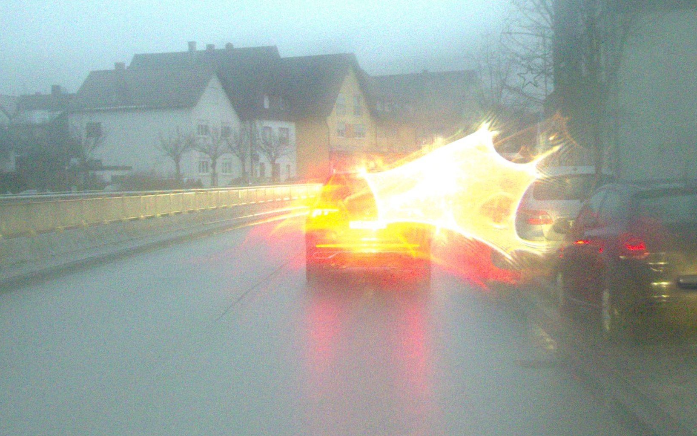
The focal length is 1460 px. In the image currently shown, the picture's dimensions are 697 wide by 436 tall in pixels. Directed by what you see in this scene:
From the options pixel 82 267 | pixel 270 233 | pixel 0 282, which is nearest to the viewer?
pixel 0 282

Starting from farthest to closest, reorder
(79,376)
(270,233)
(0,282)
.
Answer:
(270,233) > (0,282) > (79,376)

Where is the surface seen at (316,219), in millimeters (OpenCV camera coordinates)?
(-442, 15, 20045)

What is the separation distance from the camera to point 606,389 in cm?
1079

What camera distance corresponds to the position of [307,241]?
19.9 meters

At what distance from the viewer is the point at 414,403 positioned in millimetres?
9987

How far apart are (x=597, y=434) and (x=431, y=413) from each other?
1207 millimetres

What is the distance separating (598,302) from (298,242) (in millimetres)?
7911

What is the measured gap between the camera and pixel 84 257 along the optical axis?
984 inches

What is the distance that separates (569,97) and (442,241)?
3083 millimetres

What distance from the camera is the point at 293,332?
14.0 metres

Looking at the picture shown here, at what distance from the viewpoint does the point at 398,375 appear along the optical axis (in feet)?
37.7

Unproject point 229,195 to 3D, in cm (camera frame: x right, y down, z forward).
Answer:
(-375, -69, 4588)

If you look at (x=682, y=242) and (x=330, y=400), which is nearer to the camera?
(x=330, y=400)

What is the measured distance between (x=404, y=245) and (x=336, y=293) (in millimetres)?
1131

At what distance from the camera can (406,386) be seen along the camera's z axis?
35.8 feet

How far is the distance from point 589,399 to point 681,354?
97.5 inches

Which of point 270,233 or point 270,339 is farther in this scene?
point 270,233

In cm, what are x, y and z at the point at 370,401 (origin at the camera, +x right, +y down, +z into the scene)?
(15, 126, 1013)

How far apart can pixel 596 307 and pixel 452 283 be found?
727 centimetres

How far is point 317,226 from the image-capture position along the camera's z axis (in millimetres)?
20046

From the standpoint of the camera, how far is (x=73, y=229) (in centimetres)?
2618

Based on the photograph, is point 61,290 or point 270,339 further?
point 61,290
